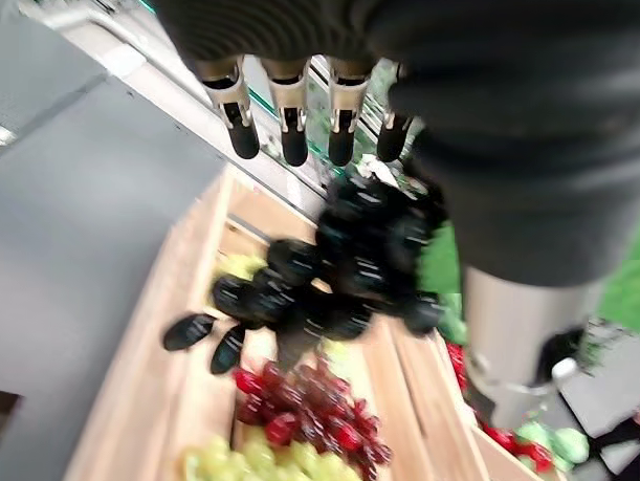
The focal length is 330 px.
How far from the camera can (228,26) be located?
2.95 inches

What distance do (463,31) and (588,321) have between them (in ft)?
0.255

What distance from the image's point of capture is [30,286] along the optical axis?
0.319 metres

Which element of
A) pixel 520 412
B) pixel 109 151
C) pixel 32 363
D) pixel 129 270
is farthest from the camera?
pixel 109 151

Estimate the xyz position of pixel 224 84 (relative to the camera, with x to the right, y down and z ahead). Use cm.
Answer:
(-3.5, -5.7, 12.6)

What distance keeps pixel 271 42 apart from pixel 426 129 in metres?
0.040

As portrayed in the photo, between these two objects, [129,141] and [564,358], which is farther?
[129,141]

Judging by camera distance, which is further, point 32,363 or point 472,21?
point 32,363

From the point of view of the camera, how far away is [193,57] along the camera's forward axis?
8.8cm

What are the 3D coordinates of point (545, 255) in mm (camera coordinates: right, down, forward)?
(48, 3, 68)

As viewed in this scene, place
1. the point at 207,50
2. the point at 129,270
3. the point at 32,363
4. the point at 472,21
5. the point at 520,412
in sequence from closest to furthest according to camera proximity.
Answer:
1. the point at 472,21
2. the point at 207,50
3. the point at 520,412
4. the point at 32,363
5. the point at 129,270

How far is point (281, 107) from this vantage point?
163 mm

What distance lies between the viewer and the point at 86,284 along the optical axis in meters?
0.360

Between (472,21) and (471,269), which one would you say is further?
(471,269)

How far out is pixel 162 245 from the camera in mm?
478

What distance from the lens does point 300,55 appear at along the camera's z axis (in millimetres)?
80

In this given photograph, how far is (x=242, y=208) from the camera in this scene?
1.526 feet

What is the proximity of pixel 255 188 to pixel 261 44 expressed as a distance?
1.241 feet

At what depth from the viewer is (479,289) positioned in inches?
3.42

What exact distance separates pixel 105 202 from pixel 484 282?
50.7 cm

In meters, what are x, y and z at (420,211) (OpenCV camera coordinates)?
(0.050, -0.014, 0.163)

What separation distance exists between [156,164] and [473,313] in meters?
0.629
